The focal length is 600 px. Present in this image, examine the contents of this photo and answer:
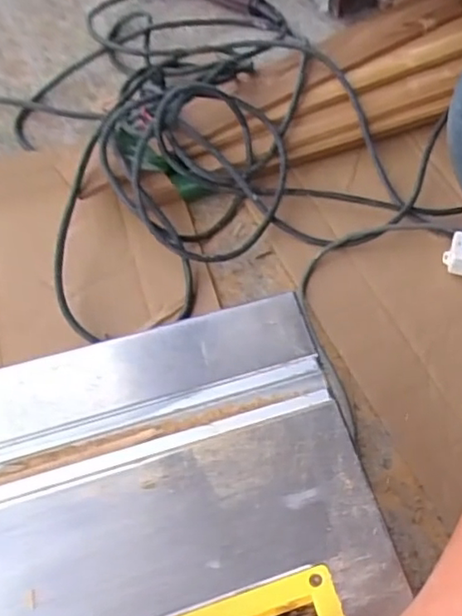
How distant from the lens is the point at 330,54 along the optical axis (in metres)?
0.957

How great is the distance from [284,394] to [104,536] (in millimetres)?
147

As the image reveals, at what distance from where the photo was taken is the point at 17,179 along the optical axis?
93.4 centimetres

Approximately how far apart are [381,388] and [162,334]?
1.192 feet

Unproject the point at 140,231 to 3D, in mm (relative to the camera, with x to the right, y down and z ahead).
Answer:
(-111, -93, 840)

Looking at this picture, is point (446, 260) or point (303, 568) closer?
point (303, 568)

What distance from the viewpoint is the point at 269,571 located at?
0.348 meters

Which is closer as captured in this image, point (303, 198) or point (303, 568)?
point (303, 568)

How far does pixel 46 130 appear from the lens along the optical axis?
1.027 m

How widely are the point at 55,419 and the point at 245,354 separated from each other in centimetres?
13.2

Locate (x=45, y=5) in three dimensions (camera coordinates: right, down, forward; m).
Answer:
(-0.301, -0.502, 1.200)

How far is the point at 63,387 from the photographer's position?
16.89 inches

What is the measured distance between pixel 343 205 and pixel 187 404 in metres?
0.525

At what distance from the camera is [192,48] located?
3.542 feet

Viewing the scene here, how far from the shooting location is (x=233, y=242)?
87.1cm

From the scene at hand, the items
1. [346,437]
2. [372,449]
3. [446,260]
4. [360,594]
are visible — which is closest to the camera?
[360,594]

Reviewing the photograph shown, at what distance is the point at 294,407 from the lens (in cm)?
40.3

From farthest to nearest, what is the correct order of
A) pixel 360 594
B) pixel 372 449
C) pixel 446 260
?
pixel 446 260, pixel 372 449, pixel 360 594

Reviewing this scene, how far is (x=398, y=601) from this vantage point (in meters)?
0.328

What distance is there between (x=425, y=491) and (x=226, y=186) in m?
0.490

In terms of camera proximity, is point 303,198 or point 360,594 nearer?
point 360,594

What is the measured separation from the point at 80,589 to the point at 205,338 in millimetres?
181

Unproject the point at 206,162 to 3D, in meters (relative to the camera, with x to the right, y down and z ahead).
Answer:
(-0.027, -0.190, 0.873)
